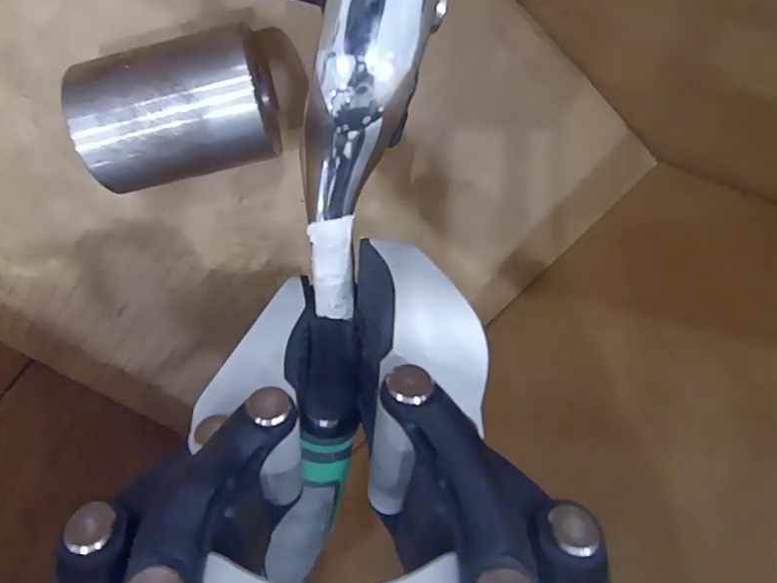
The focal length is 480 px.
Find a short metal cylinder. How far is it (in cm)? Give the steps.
Location: (180, 107)
Endpoints: (154, 45), (188, 176)
Apparent size = sqrt((188 - 154)**2 + (176 - 45)**2) = 135 px
Real size ~ 3.8 cm
Depth = focal length * real size / apparent size = 480 * 3.8 / 135 = 13.5 cm
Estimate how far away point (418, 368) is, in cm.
8.8
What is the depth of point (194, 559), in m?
0.06
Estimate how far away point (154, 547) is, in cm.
6.1
